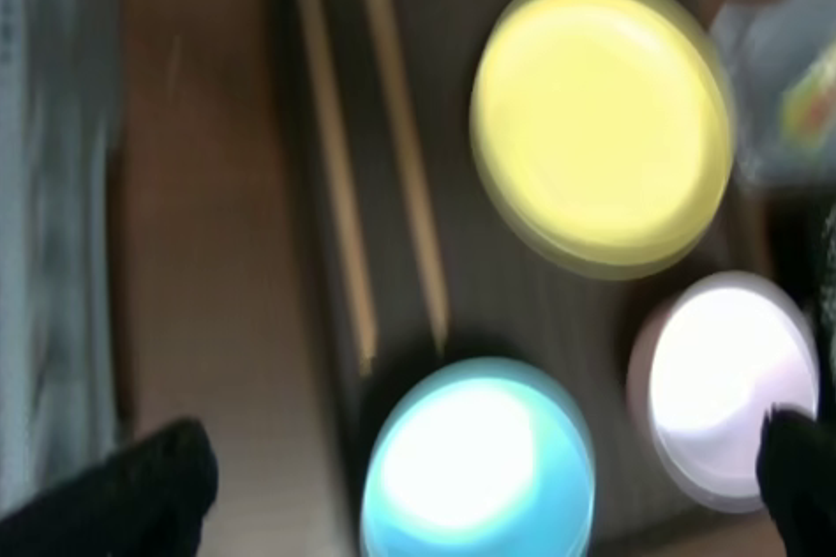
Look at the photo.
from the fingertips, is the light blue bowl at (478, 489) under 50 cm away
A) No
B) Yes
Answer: B) Yes
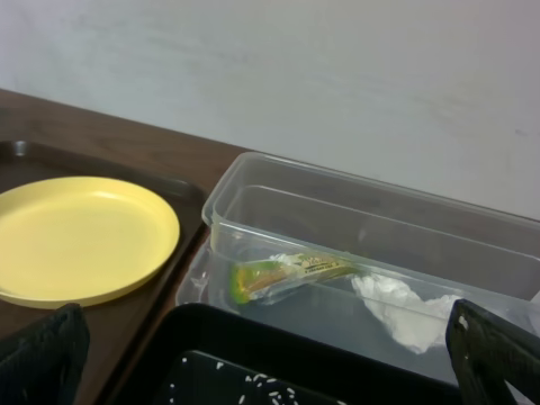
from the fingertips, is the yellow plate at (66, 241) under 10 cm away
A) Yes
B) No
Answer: B) No
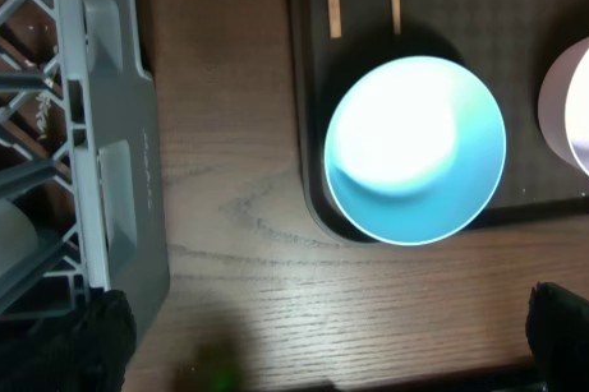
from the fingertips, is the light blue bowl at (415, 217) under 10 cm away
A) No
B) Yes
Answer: A) No
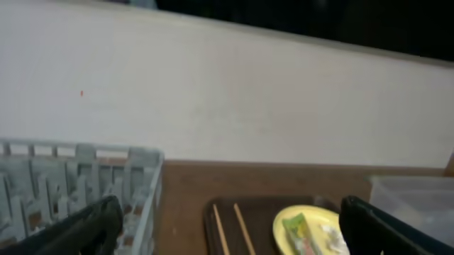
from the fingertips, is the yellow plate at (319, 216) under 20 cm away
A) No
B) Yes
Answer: A) No
